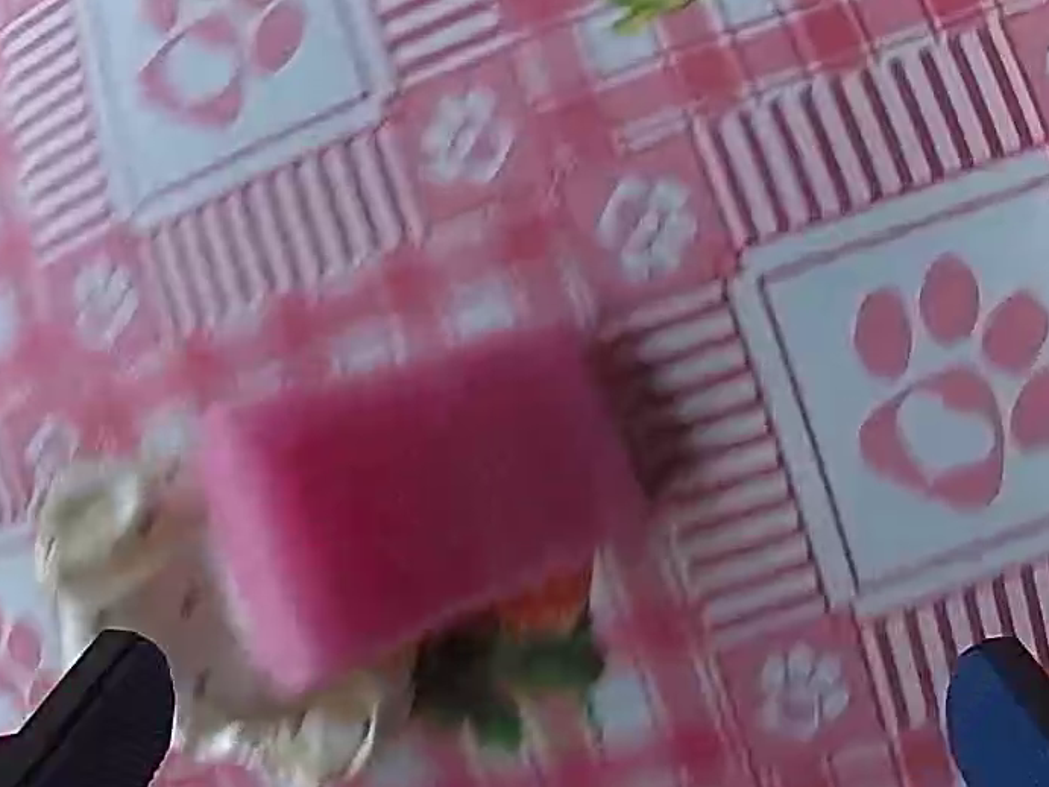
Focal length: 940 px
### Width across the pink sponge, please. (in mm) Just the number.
40

